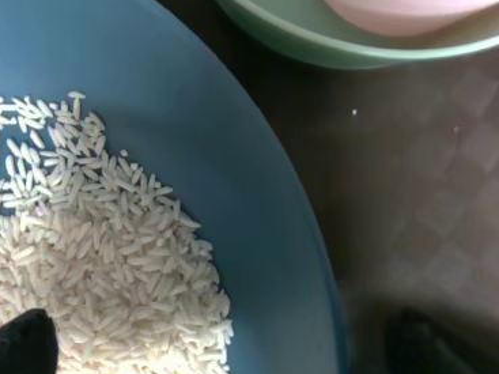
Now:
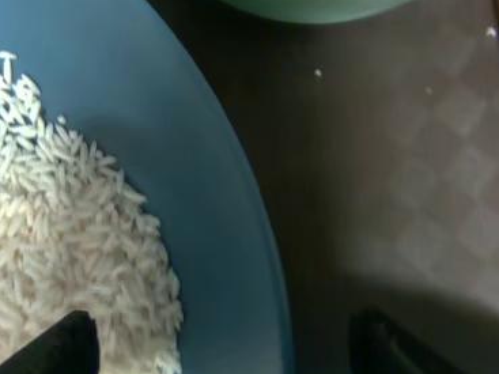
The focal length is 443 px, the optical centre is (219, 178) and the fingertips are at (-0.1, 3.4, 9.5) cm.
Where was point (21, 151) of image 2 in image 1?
[87, 181]
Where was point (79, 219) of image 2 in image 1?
[141, 244]
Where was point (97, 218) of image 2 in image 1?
[157, 243]
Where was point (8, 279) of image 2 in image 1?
[79, 297]
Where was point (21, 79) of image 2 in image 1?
[88, 116]
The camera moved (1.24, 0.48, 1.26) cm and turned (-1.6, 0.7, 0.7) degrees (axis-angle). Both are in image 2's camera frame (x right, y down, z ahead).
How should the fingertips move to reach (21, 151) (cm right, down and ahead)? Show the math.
Match in image 1: (87, 181)
Lens distortion: small
With the camera's turn undone = (87, 181) rotated by (1.6, -0.7, -0.7) degrees = (81, 170)
Shift in x = 81 − 21 = 60 px
Pixels from centre = 81 − 219 = -138 px
Depth = (focal length × move right − pixels from centre × move ahead) ÷ shift = (443 × 1.24 − (-138) × 1.26) ÷ 60 = (549.32 − (-173.88)) ÷ 60 = 723.2 ÷ 60 = 12.1 cm
Right of the camera = (x − centre x) × depth ÷ focal length = (21 − 219) × 12.1 ÷ 443 = -5.4 cm
Down from the camera = (y − centre y) × depth ÷ focal length = (151 − 178) × 12.1 ÷ 443 = -0.7 cm
From the fingertips = (right, down, depth) − fingertips = (-5.4, -0.7, 12.1) − (-0.1, 3.4, 9.5) = (-5.3, -4.1, 2.6) cm
Between the fingers? no
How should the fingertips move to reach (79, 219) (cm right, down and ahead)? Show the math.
Match in image 1: (141, 244)
Lens distortion: small
With the camera's turn undone = (141, 244) rotated by (1.6, -0.7, -0.7) degrees = (136, 233)
Shift in x = 136 − 79 = 57 px
Pixels from centre = 136 − 219 = -83 px
Depth = (focal length × move right − pixels from centre × move ahead) ÷ shift = (443 × 1.24 − (-83) × 1.26) ÷ 57 = (549.32 − (-104.58)) ÷ 57 = 653.9 ÷ 57 = 11.5 cm
Right of the camera = (x − centre x) × depth ÷ focal length = (79 − 219) × 11.5 ÷ 443 = -3.6 cm
Down from the camera = (y − centre y) × depth ÷ focal length = (219 − 178) × 11.5 ÷ 443 = 1.1 cm
From the fingertips = (right, down, depth) − fingertips = (-3.6, 1.1, 11.5) − (-0.1, 3.4, 9.5) = (-3.5, -2.3, 2.0) cm
Between the fingers? no
